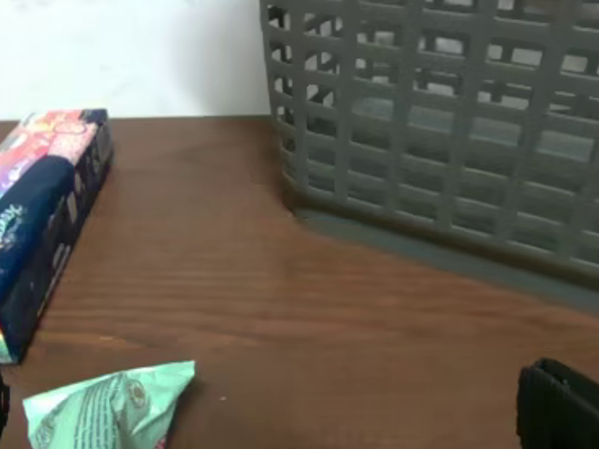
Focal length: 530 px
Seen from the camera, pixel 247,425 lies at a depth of 28 centimeters.
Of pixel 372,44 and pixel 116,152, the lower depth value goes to pixel 372,44.
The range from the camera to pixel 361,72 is 33 centimeters.
